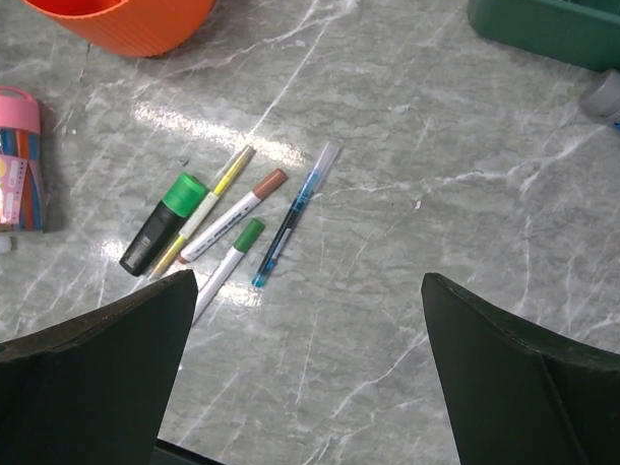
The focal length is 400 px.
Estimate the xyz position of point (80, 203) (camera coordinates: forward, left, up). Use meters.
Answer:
(0.386, 0.220, 0.028)

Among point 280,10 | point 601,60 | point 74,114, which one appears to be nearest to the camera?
point 601,60

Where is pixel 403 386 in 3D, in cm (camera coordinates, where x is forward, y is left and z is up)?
(34.4, -8.1, -13.3)

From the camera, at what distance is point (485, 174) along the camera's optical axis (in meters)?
0.33

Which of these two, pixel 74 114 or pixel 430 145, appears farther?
pixel 74 114

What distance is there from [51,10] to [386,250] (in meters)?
0.33

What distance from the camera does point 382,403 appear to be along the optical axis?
1.139 feet

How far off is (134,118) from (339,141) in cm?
19.4

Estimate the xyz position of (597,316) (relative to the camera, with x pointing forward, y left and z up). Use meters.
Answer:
(0.319, -0.235, -0.069)

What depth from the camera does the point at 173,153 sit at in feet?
1.22

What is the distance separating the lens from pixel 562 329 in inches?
12.71

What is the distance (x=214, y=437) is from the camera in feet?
1.22

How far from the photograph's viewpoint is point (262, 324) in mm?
362

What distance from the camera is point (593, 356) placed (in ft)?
0.23

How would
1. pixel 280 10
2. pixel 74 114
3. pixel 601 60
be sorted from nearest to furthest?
1. pixel 601 60
2. pixel 280 10
3. pixel 74 114

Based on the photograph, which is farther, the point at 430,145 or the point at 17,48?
the point at 17,48

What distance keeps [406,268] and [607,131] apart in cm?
19.6

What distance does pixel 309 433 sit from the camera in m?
0.36

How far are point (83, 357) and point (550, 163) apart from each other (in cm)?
35.1

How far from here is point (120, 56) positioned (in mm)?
376

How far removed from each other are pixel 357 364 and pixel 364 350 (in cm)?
1.4

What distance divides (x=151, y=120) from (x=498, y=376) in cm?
37.0
